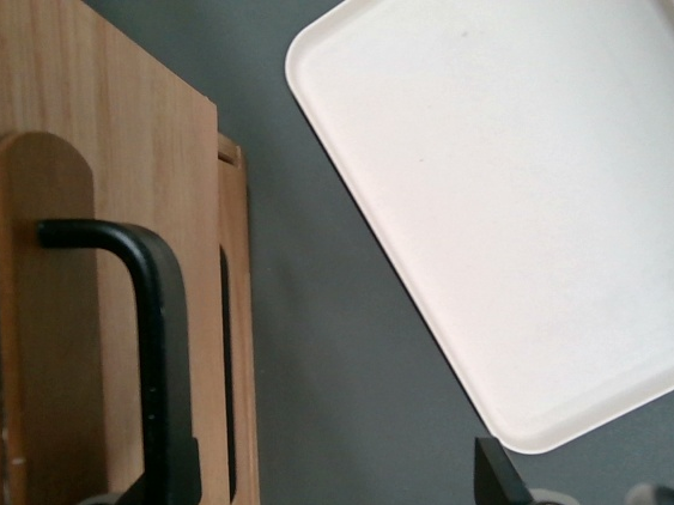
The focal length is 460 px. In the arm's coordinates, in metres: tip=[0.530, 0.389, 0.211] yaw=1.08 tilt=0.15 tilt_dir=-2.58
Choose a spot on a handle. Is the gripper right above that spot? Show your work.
Handle: at (159, 360)
Where the gripper would land: (388, 337)
Error right in the picture: about -0.033 m
Error up in the picture: about 0.038 m (as if seen from straight overhead; perspective puts the point's pixel below the landing spot)
Picture right, in the arm's axes = (cos(yaw), sin(yaw)) = (cos(1.08), sin(1.08)) = (0.471, 0.882)
Picture up, in the arm's axes = (-sin(yaw), cos(yaw)) = (-0.882, 0.471)
Move = error right * picture right + error up * picture up = -0.033 * (0.471, 0.882) + 0.038 * (-0.882, 0.471) = (-0.049, -0.011) m
Target = tip + move = (0.530, 0.389) + (-0.049, -0.011) = (0.481, 0.378) m
Length of the move = sqrt((-0.049)^2 + (-0.011)^2) = 0.050 m
Lined up (within 0.02 m)? 0.050 >= 0.02, so no
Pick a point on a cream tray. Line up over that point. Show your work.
Cream tray: at (512, 193)
Where the gripper would land: (388, 337)
Error right in the picture: about 0.099 m
Error up in the picture: about 0.112 m
Picture right, in the arm's axes = (cos(yaw), sin(yaw)) = (cos(1.08), sin(1.08)) = (0.471, 0.882)
Picture up, in the arm's axes = (-sin(yaw), cos(yaw)) = (-0.882, 0.471)
Move = error right * picture right + error up * picture up = 0.099 * (0.471, 0.882) + 0.112 * (-0.882, 0.471) = (-0.052, 0.140) m
Target = tip + move = (0.530, 0.389) + (-0.052, 0.140) = (0.478, 0.529) m
Length of the move = sqrt((-0.052)^2 + 0.140^2) = 0.149 m
Lined up already (within 0.02 m)? 0.149 >= 0.02, so no
